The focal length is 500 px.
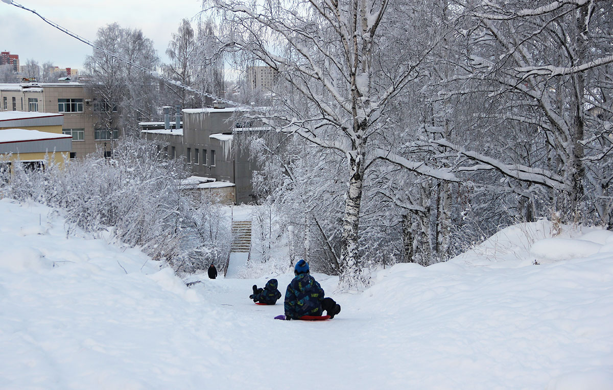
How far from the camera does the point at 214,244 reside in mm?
30125

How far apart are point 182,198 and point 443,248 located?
742 inches

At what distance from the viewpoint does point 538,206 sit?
16.0 m

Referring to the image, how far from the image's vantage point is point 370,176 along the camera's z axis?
16.1 metres

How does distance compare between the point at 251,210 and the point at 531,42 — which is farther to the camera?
the point at 251,210

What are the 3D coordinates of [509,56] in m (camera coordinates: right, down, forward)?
(3.67, -2.50, 9.08)

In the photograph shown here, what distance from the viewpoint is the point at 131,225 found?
10.3 meters

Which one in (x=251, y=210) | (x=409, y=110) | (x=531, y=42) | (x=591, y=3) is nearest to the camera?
(x=591, y=3)

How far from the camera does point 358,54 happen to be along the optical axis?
1077 cm

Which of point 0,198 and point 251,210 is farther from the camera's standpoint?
point 251,210

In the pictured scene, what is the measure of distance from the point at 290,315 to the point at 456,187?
34.6 feet

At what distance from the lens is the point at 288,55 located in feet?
36.5

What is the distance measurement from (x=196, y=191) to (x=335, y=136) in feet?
75.9

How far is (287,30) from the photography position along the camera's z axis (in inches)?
430

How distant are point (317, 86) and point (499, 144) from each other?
18.5ft

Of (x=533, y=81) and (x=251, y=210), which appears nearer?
(x=533, y=81)

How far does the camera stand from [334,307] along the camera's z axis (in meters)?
8.12

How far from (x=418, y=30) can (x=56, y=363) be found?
9642mm

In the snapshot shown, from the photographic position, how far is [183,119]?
4494 centimetres

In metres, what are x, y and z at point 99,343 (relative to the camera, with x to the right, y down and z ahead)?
(-1.79, 1.29, 4.35)

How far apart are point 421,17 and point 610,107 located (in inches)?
177

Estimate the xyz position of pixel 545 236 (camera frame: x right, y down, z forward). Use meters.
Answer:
(4.04, 0.70, 8.48)

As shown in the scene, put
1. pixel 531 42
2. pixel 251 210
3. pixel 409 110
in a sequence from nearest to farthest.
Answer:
pixel 531 42
pixel 409 110
pixel 251 210
